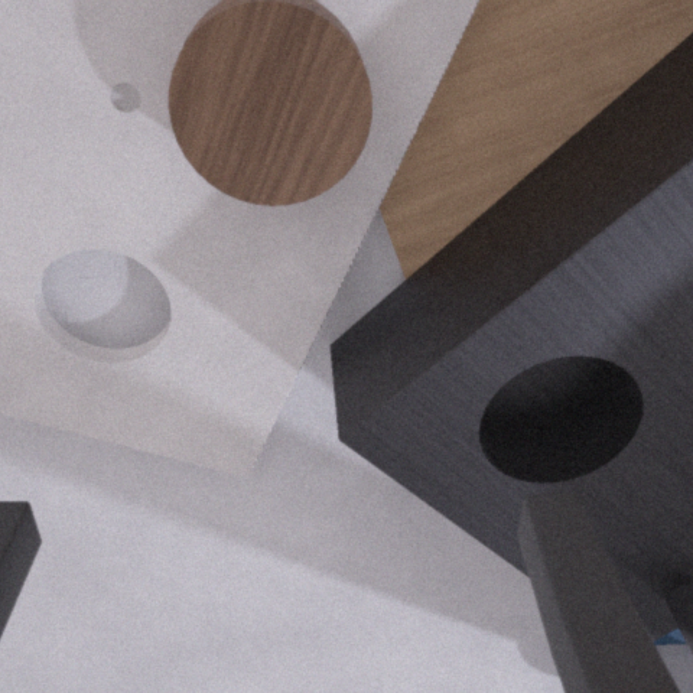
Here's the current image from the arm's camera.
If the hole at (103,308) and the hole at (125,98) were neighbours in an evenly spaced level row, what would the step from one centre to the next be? 7.2 cm
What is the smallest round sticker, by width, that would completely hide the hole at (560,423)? 5.2 cm
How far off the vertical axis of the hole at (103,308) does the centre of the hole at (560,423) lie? 14.7 cm
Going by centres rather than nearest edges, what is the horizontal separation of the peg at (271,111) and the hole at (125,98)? 4.2 cm
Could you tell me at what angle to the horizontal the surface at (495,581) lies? 0 deg
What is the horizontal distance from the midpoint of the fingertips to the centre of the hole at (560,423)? 10.0 cm
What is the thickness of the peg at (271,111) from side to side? 5.4 cm
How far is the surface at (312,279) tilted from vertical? 90 deg
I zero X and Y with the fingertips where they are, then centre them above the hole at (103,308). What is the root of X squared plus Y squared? 6.9 cm
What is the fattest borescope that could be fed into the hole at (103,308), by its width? 4.5 cm
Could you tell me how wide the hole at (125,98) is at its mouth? 0.9 cm
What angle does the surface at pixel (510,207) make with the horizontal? 90 deg
